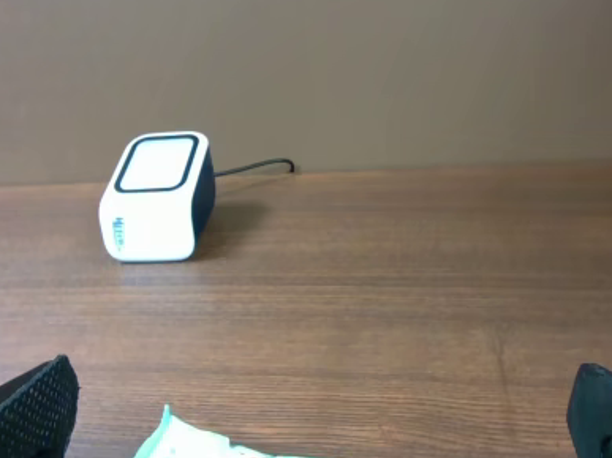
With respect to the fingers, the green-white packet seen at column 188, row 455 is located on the left.
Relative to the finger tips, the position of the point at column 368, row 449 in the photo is lower.
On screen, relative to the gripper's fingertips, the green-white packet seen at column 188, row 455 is lower.
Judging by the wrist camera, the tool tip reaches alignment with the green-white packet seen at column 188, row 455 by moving down.
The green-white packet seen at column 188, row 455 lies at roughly 25.7 cm from the camera.
